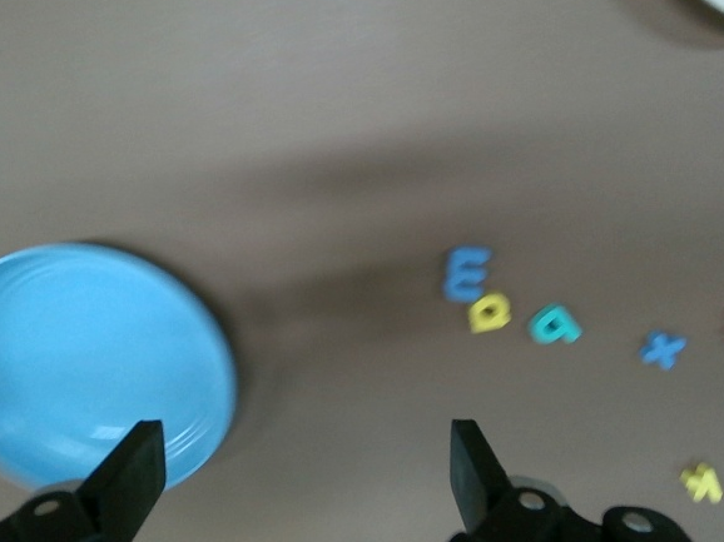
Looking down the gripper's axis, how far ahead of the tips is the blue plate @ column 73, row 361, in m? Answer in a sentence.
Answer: Along the gripper's pointing direction, the blue plate @ column 73, row 361 lies ahead of the fingertips by 0.175 m.
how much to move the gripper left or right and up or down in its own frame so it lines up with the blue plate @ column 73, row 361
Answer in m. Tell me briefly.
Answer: Move 0.179 m to the left and 0.034 m down.
